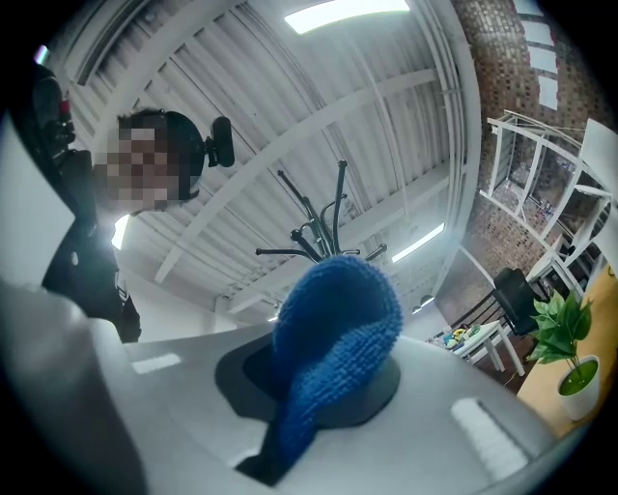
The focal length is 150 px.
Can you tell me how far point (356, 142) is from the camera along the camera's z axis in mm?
1270

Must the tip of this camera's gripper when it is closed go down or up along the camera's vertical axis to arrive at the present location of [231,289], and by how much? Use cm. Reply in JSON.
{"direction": "down", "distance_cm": 75.0}

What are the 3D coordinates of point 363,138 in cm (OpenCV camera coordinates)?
(55.0, -109.7, 124.5)

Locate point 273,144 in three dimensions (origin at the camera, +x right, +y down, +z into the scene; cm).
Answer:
(-30.6, -86.5, 107.9)

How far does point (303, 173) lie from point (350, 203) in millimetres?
678

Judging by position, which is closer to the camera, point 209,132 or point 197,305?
point 209,132

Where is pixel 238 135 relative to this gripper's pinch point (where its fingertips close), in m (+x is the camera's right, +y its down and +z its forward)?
(-0.646, -1.071, 0.974)

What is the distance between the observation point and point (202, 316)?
2.136 metres

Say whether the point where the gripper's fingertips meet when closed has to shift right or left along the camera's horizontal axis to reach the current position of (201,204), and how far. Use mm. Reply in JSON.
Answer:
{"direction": "left", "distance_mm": 1207}

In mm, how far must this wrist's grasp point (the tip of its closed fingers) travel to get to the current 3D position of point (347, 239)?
1785

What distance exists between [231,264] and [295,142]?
1.871 m

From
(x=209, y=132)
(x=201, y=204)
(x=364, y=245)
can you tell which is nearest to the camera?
(x=209, y=132)

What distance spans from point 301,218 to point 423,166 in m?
1.743

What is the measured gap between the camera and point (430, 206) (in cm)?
174.6

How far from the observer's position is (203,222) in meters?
1.415

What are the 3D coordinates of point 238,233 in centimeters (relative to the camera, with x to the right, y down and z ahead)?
(-91.5, -16.0, 174.9)

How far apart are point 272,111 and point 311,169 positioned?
0.669m

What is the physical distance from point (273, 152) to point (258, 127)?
31.6cm

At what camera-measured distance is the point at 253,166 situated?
116.8cm

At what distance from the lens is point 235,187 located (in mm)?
1253

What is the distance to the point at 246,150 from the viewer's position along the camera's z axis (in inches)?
46.49

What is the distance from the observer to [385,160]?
142.3cm

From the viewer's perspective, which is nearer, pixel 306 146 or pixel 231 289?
pixel 306 146

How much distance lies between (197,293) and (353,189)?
308.2 cm

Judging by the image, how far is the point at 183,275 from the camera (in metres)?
2.001

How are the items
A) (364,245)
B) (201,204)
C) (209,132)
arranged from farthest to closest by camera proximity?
(364,245) > (201,204) > (209,132)

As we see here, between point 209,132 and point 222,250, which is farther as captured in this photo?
point 222,250
